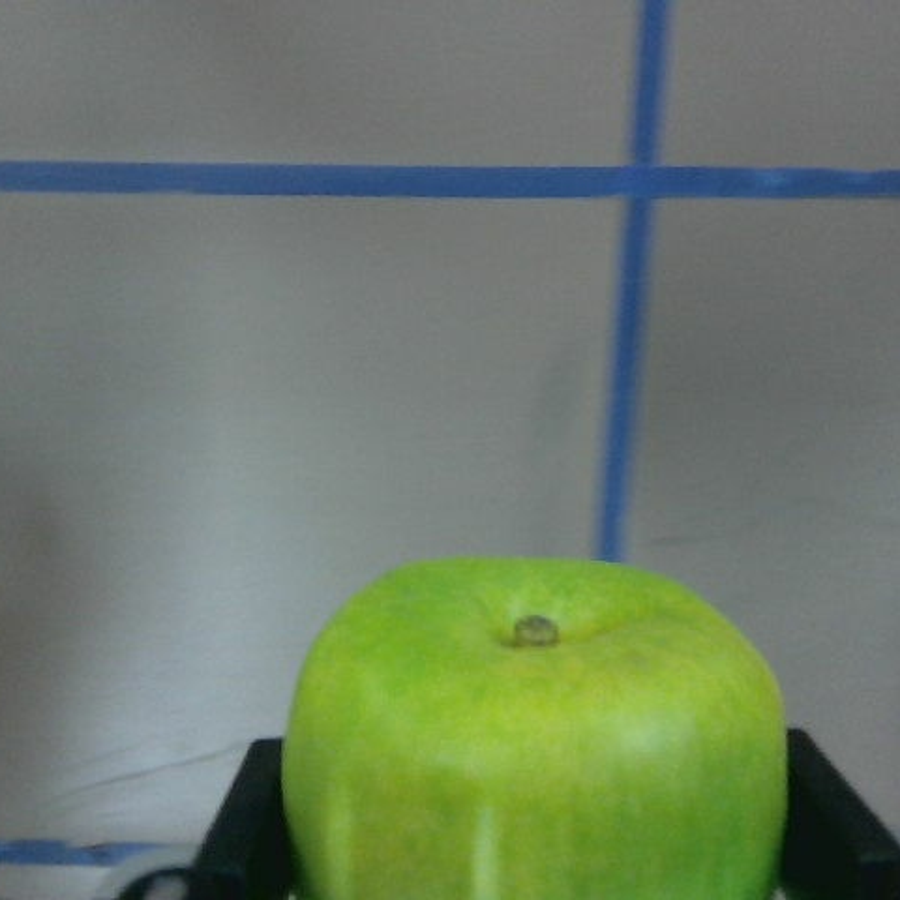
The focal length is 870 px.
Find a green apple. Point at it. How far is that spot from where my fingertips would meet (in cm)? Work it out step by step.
Where the fingertips would meet: pixel (523, 764), depth ≈ 16.0 cm
Green apple: pixel (516, 730), depth ≈ 11.7 cm
Forward = object depth - fingertip depth = 11.7 - 16.0 = -4.3 cm
Right of the fingertips ≈ -0.4 cm
Down from the fingertips ≈ -2.0 cm
Distance = sqrt(forward^2 + right^2 + down^2) = sqrt((-4.3)^2 + (-0.4)^2 + (-2.0)^2) = 4.8 cm
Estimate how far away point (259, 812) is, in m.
0.125
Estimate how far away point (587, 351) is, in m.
0.292
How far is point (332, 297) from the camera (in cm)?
29.2
